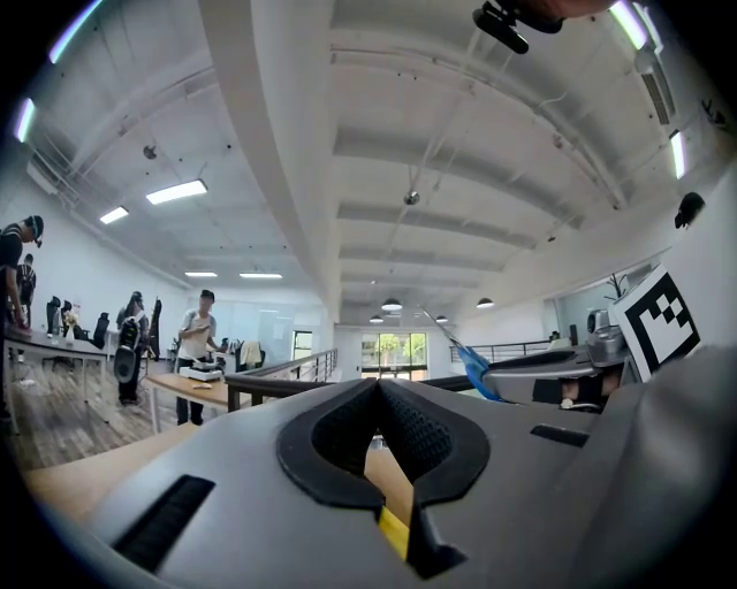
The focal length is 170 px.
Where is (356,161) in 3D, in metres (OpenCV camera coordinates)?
(-0.253, -2.016, 2.282)

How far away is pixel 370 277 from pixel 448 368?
15.123ft

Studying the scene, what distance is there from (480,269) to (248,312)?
7557 millimetres

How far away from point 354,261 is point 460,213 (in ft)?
10.134

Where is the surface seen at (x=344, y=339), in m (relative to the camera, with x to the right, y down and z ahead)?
(-1.073, 1.772, 6.495)

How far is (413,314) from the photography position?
268.49 inches

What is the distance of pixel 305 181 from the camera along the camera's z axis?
129.7cm

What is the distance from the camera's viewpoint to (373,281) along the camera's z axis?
5745mm

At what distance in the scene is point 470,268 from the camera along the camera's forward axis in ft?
16.715

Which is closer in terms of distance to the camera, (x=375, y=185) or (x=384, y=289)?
(x=375, y=185)

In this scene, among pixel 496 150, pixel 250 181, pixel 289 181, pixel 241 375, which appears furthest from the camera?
pixel 250 181

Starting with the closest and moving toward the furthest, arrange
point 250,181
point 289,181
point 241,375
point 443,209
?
point 241,375, point 289,181, point 250,181, point 443,209

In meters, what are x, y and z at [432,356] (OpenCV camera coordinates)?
(2.277, 2.401, 6.305)

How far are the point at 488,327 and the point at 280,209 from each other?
686.3 centimetres

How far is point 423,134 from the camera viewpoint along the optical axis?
1769 millimetres

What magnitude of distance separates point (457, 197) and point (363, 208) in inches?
73.43

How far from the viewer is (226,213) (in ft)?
9.617

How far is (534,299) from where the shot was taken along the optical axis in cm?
419.8

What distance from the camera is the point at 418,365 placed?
6.385 meters

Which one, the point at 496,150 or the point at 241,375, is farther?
the point at 496,150

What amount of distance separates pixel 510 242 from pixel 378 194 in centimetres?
372.7

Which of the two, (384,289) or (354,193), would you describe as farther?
(384,289)

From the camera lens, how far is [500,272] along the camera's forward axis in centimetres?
528.3
